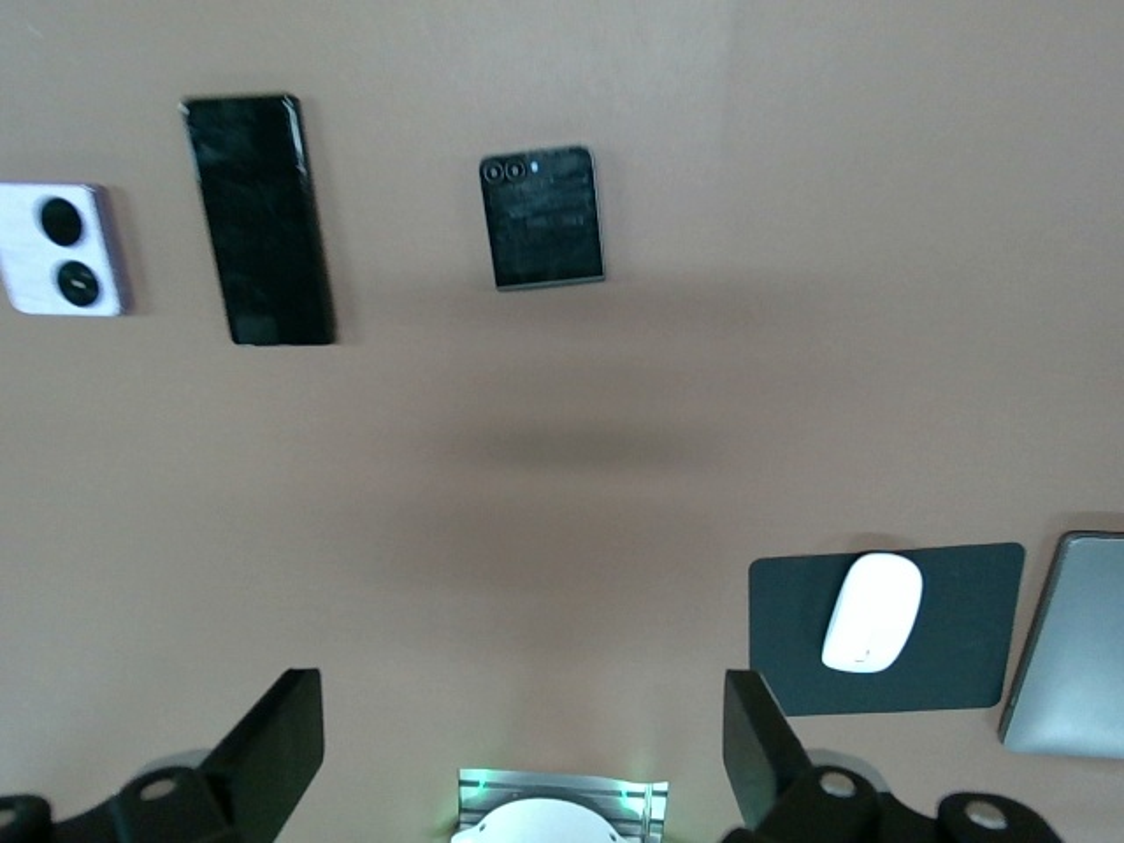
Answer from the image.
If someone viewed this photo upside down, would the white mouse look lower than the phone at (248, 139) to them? no
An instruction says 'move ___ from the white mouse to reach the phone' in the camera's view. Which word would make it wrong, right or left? right
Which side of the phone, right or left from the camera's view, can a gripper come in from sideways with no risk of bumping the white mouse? left
